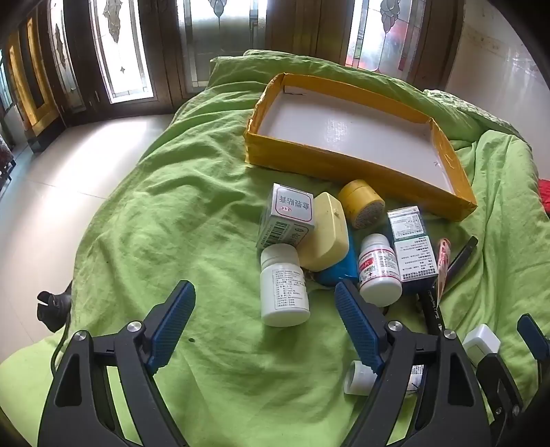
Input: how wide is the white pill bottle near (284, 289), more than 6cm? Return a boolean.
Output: false
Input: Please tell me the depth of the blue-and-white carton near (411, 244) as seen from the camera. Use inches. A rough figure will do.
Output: 6in
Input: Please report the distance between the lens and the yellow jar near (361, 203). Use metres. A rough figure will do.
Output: 0.18m
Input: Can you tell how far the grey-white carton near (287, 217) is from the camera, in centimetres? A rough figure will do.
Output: 15cm
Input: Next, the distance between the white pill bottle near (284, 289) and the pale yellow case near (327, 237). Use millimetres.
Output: 51mm
